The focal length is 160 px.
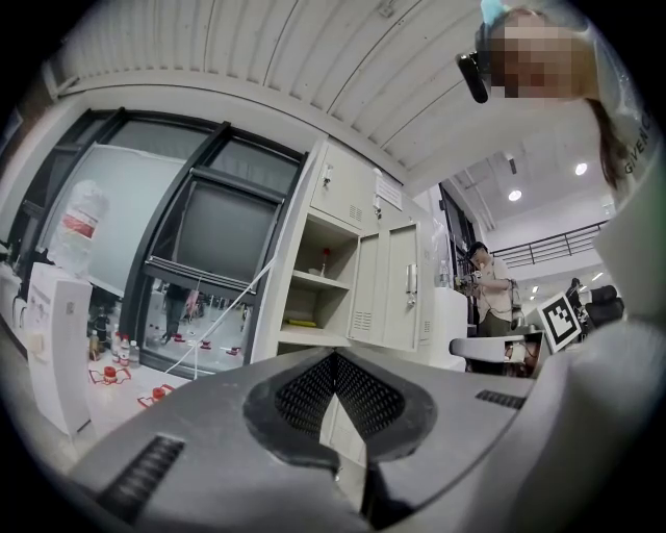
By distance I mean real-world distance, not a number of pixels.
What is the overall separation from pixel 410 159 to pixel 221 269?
2393 mm

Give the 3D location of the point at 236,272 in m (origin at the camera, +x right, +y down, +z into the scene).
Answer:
(-0.754, 0.054, 1.112)

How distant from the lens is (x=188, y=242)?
38.20 inches

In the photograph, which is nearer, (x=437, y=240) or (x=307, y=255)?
(x=307, y=255)

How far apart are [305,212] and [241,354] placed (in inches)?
46.06

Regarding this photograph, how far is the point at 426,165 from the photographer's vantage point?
1591 mm

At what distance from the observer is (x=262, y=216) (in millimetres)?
1282

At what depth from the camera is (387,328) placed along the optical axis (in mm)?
469

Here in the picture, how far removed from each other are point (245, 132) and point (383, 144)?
1.583m

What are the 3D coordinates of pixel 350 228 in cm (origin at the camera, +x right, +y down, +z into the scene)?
(7.1, -15.8, 65.9)

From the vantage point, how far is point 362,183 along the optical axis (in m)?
0.764

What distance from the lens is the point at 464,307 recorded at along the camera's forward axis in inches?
40.58

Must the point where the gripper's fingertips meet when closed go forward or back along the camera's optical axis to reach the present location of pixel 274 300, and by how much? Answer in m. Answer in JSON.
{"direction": "forward", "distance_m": 0.392}

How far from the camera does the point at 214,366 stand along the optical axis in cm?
90.1

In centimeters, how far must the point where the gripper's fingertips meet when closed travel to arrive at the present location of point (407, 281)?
42.7

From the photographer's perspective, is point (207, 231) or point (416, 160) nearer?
point (207, 231)

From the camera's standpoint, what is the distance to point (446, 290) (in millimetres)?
882

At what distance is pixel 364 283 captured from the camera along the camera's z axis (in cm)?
59.3

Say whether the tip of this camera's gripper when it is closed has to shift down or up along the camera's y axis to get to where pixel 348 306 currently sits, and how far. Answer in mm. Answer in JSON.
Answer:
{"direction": "down", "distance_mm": 117}

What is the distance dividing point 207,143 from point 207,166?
0.734 ft

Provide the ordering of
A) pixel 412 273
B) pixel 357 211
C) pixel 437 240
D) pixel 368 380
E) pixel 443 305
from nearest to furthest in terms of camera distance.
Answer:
pixel 368 380 → pixel 412 273 → pixel 357 211 → pixel 443 305 → pixel 437 240

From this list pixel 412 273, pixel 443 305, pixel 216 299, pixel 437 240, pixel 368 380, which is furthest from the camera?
pixel 437 240

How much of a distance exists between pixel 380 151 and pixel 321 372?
7.171 feet

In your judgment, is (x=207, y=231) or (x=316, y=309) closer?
(x=316, y=309)

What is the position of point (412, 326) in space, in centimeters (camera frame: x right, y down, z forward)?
(23.0, 17.8, 41.3)

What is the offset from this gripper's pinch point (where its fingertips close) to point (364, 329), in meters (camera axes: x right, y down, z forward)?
(0.102, 0.172, 0.413)

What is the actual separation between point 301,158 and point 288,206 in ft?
2.460
